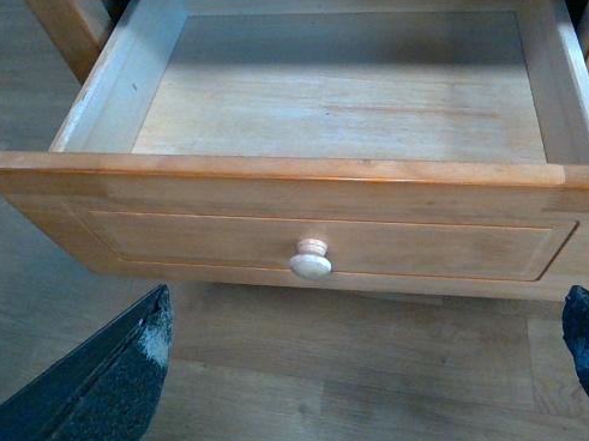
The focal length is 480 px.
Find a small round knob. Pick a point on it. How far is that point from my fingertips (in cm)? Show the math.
Where the fingertips would meet: pixel (357, 297), depth ≈ 10.0 cm
Small round knob: pixel (310, 258), depth ≈ 27.8 cm
Forward = object depth - fingertip depth = 27.8 - 10.0 = 17.8 cm
Right of the fingertips ≈ -1.3 cm
Down from the fingertips ≈ 1.7 cm
Total distance = sqrt(forward^2 + right^2 + down^2) = sqrt(17.8^2 + (-1.3)^2 + 1.7^2) = 17.9 cm
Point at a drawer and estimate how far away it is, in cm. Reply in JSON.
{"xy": [331, 173], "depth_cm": 23.5}
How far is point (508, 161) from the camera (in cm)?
36.4
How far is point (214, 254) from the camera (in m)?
0.32
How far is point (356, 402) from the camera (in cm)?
55.4
